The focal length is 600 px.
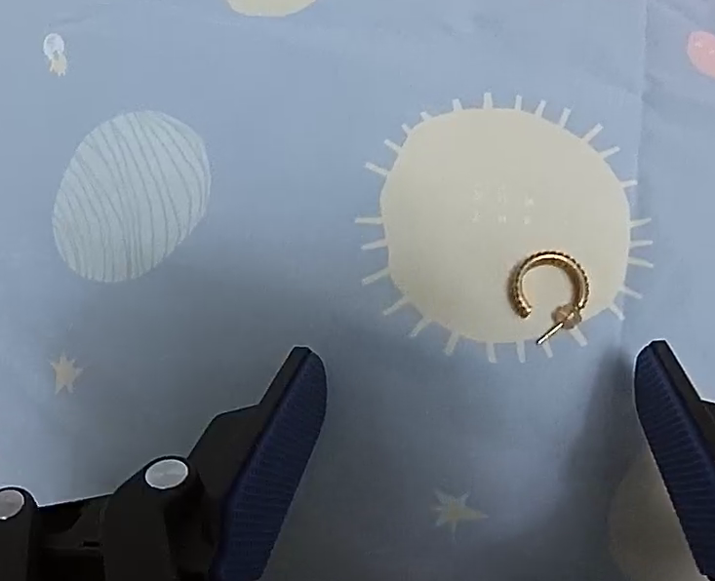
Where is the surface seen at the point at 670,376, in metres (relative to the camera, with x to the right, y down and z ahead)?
(0.055, 0.017, 0.097)

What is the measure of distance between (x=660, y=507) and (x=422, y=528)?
2.02 inches

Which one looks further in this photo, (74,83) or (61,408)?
(74,83)

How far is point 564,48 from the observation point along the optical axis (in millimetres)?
151

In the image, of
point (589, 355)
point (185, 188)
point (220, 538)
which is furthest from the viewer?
point (185, 188)

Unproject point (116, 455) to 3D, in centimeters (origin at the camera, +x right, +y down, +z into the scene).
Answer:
(-5.6, 3.9, 12.8)

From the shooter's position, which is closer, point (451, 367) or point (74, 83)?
point (451, 367)

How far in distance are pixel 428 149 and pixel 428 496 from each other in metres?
0.082

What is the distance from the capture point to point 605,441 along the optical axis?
11.9 cm

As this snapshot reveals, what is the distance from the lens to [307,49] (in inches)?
6.17

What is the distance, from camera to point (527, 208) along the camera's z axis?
137mm

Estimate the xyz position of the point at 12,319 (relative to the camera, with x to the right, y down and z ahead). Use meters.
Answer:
(-0.091, 0.011, 0.139)

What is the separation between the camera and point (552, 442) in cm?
12.1

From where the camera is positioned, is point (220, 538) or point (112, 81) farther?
point (112, 81)

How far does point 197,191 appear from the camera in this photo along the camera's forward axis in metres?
0.146

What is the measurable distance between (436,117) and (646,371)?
0.265 feet

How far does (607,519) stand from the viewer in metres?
0.114

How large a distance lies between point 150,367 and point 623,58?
0.488 ft

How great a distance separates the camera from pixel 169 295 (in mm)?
138

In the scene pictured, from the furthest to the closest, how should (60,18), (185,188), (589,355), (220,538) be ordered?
(60,18) → (185,188) → (589,355) → (220,538)

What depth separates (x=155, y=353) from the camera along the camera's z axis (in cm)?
13.4

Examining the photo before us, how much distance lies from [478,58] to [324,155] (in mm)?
50

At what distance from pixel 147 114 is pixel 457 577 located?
0.137 meters
